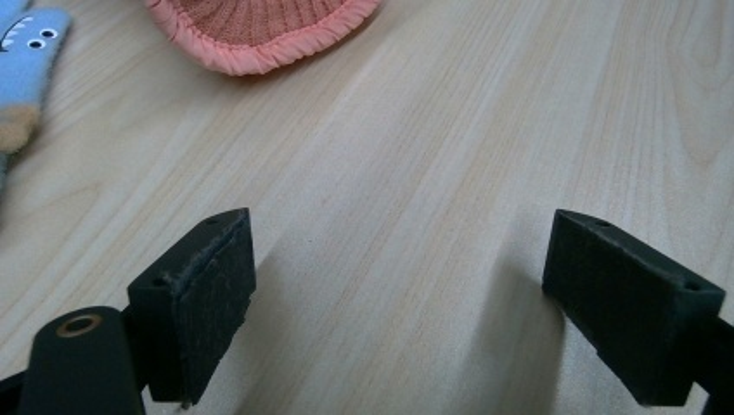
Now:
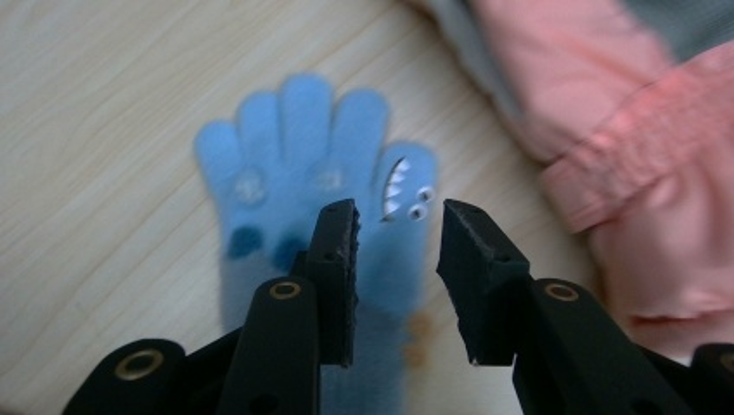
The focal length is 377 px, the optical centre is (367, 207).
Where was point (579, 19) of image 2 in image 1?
out of view
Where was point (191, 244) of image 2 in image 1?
out of view
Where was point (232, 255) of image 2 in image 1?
out of view
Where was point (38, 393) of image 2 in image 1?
out of view
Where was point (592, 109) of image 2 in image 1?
out of view
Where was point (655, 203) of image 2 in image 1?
out of view
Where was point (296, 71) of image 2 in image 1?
out of view
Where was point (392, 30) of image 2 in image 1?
out of view
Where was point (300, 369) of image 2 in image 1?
on the gripper
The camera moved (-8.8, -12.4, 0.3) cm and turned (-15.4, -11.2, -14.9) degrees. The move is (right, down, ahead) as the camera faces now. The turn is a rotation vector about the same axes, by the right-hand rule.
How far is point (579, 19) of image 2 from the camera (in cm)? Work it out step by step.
Match in image 1: out of view, so can't triangulate
Depth ≈ 10.2 cm
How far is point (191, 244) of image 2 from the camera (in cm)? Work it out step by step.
Match in image 1: out of view, so can't triangulate
Depth ≈ 14.2 cm
